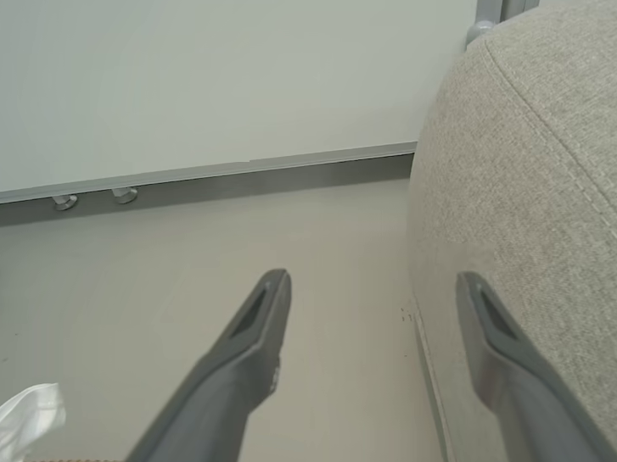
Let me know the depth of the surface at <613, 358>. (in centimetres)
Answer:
Approximately 11.3 cm.
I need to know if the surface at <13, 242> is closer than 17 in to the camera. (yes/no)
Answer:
No.
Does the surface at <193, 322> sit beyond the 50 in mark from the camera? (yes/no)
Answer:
No.
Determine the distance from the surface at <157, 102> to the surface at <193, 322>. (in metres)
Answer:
Approximately 0.290 m.
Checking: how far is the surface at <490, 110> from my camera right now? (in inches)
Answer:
Approximately 8.2 in.
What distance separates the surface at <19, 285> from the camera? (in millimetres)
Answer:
Approximately 636 mm.
